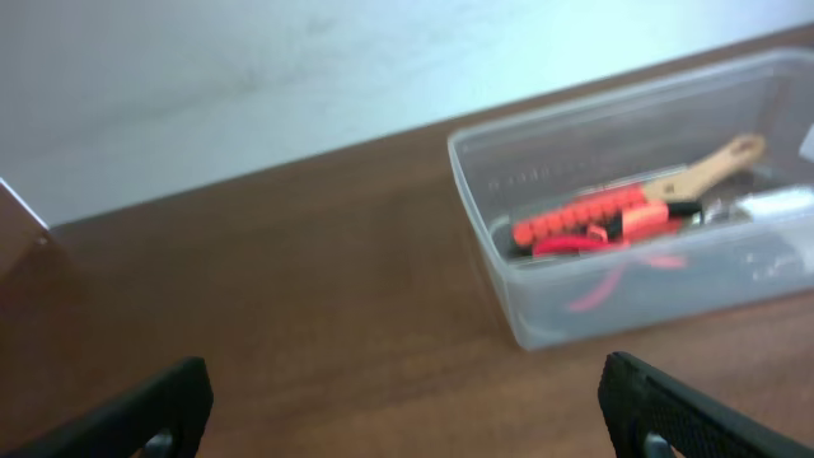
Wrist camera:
How much farther forward along the approach axis is the wooden-handled orange scraper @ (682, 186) than the fingertips?
Answer:
0.286m
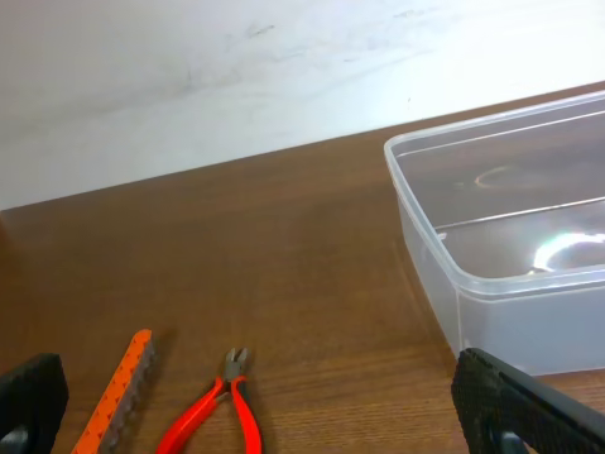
How much farther forward along the approach axis is the pliers than the fingertips?
Answer:
0.150m
